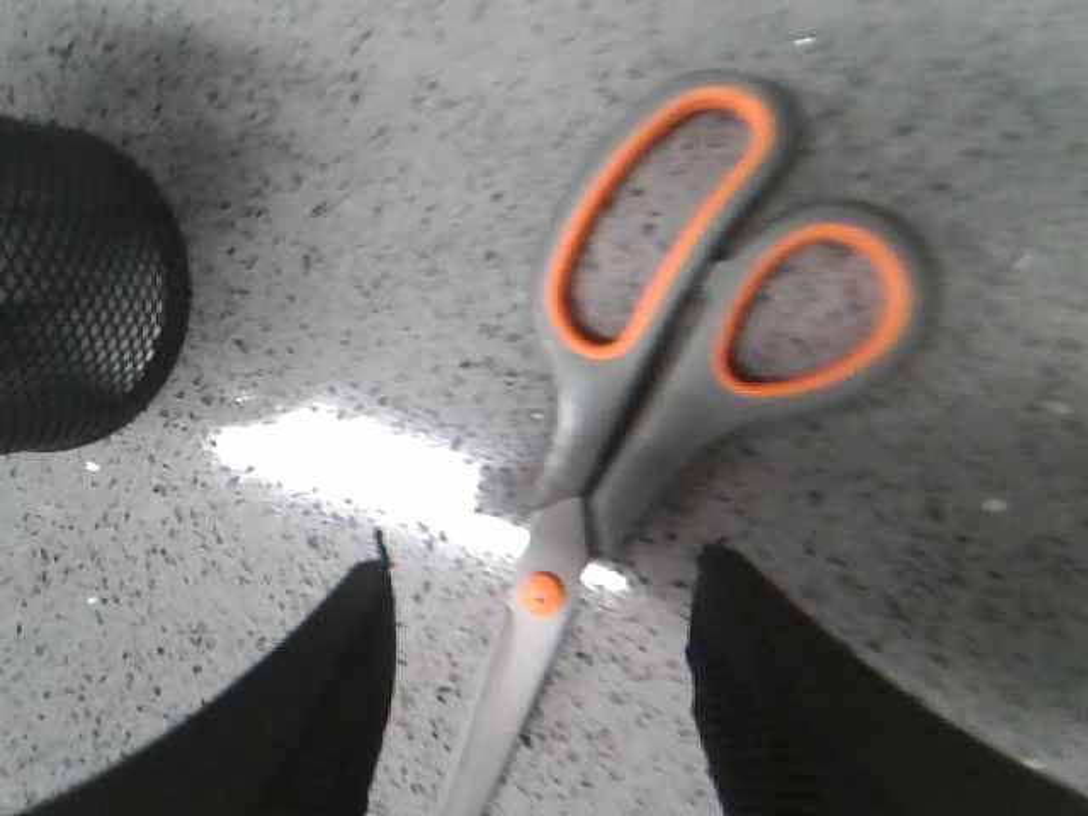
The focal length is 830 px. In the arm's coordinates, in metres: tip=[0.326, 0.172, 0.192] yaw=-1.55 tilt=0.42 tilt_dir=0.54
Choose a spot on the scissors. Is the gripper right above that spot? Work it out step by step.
Scissors: at (636, 415)
Where the gripper would land: (620, 531)
Gap right in the picture ≈ 0.005 m
Gap up in the picture ≈ 0.026 m
Picture right, in the arm's axes = (cos(yaw), sin(yaw)) = (cos(-1.55), sin(-1.55)) = (0.021, -1.000)
Picture up, in the arm's axes = (-sin(yaw), cos(yaw)) = (1.000, 0.021)
Move = gap right × picture right + gap up × picture up = 0.005 × (0.021, -1.000) + 0.026 × (1.000, 0.021) = (0.026, -0.004) m
Goal = tip + move = (0.326, 0.172) + (0.026, -0.004) = (0.352, 0.168) m
Length of the move = √(0.026² + (-0.004)²) = 0.026 m
Lined up (within 0.02 m)? 0.026 ≥ 0.02, so no
